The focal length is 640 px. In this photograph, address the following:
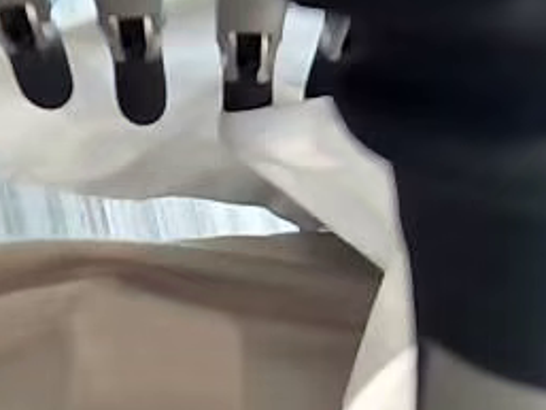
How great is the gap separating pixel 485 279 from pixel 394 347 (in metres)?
0.115

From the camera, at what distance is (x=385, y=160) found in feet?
0.205

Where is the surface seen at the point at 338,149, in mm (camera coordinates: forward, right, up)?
(162, 16, 14)

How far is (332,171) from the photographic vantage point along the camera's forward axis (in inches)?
6.52

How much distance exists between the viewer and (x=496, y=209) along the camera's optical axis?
0.057 metres

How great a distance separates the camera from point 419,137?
0.058 meters

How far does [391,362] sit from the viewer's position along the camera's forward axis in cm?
16.9

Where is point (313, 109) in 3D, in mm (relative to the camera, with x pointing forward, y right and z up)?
(159, 10, 24)

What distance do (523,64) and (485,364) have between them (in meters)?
0.030

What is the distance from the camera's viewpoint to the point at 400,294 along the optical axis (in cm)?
17.4

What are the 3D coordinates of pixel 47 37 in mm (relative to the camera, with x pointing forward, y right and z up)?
(145, -53, 39)

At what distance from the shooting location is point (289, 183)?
0.562 ft

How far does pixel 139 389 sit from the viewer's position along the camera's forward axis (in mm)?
254

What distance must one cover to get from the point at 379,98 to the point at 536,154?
0.047 feet

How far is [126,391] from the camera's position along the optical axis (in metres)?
0.256
